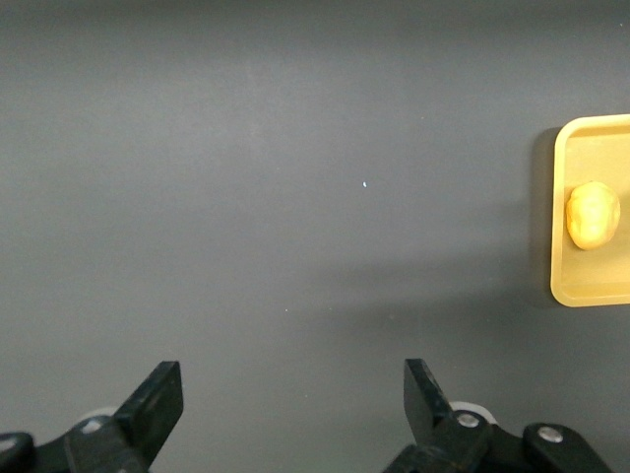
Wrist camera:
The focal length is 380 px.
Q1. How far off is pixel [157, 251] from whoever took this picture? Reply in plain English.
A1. Its depth is about 57.1 centimetres.

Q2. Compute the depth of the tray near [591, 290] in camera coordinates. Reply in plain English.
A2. Roughly 56.2 centimetres from the viewpoint.

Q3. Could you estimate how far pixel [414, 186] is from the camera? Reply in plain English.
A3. The depth is 55.1 centimetres.

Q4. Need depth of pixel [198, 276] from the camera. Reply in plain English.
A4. I'd say 57.6 centimetres.

